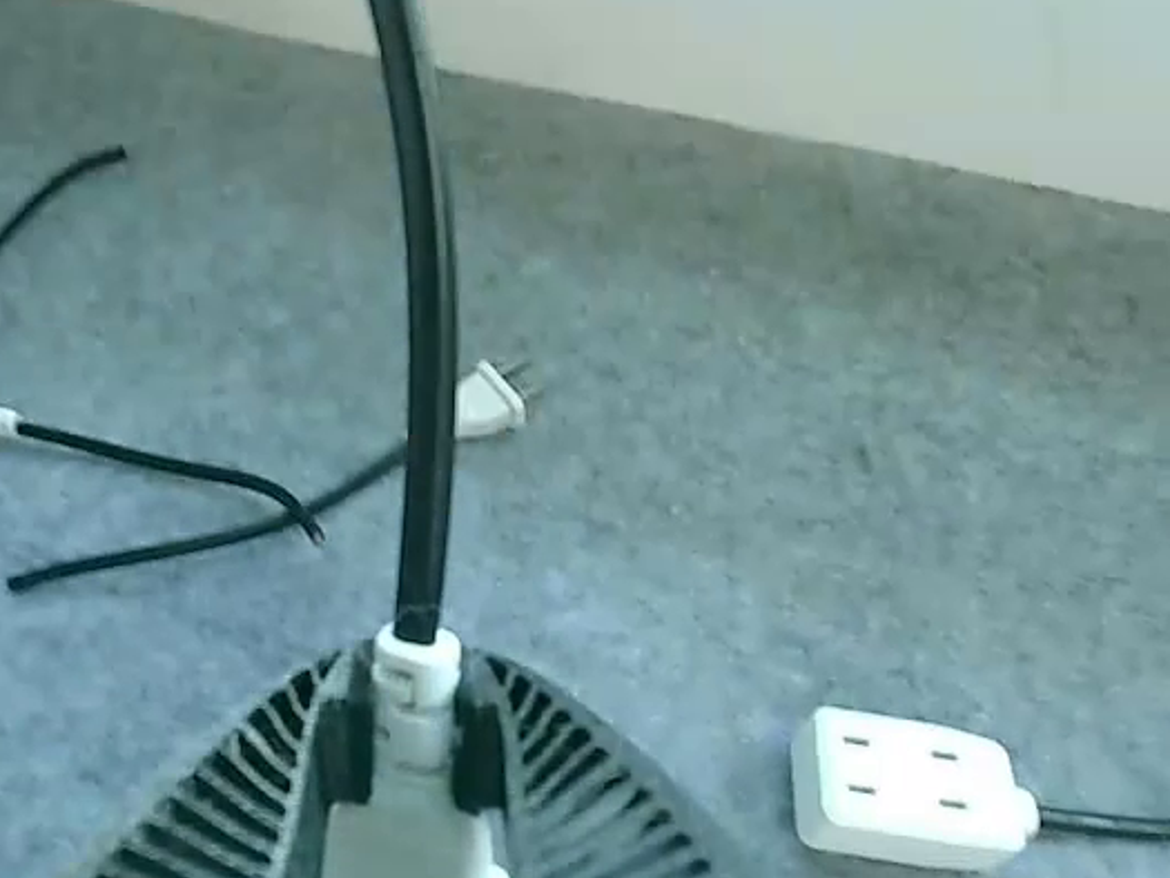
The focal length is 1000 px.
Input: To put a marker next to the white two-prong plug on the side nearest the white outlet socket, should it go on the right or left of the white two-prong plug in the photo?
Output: right
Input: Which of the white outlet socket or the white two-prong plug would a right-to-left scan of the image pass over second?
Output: the white two-prong plug
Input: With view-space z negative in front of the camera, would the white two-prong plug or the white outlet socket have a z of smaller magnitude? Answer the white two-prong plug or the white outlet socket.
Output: the white two-prong plug
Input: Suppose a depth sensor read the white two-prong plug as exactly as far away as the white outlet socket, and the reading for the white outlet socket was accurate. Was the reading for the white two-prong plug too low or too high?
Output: too high
